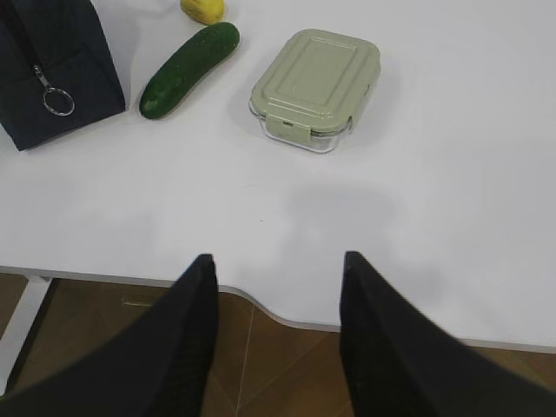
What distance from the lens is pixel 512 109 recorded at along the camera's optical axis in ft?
1.572

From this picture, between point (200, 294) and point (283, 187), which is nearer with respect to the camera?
point (200, 294)

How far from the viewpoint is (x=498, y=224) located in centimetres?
39.5

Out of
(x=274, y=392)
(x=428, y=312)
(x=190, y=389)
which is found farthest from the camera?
(x=274, y=392)

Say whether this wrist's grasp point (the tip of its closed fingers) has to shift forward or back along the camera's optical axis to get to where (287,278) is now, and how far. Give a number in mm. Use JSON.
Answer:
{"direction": "forward", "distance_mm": 251}

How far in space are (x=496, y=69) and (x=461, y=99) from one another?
0.235ft

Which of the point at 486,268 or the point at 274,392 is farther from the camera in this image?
the point at 274,392

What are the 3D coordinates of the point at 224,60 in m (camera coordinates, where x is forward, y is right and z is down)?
(0.550, -0.071, -0.171)

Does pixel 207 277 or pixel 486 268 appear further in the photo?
pixel 486 268

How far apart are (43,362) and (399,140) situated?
1.085m

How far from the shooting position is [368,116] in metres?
0.483

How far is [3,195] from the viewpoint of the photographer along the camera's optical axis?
1.430 feet

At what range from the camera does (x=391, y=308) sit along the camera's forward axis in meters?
0.088

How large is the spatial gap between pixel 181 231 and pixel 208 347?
0.307 metres

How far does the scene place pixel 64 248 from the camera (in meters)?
0.399

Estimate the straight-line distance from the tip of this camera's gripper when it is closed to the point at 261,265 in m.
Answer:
0.263

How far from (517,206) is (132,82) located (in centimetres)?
45.1

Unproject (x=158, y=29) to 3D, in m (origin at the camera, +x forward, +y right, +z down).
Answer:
(0.593, -0.168, -0.227)

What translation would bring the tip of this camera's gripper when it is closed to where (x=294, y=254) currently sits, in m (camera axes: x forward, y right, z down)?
(0.265, 0.014, 0.030)

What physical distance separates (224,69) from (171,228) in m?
0.235

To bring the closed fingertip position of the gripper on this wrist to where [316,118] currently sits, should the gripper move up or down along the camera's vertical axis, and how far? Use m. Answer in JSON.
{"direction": "up", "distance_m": 0.097}

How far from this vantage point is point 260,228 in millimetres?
403

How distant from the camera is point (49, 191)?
437mm

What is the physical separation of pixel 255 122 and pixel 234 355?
0.827m

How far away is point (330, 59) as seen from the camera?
1.476ft

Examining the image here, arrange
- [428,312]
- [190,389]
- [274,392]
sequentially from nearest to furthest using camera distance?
[190,389] < [428,312] < [274,392]

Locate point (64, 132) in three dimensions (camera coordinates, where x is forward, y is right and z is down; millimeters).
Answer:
(483, -242, -68)
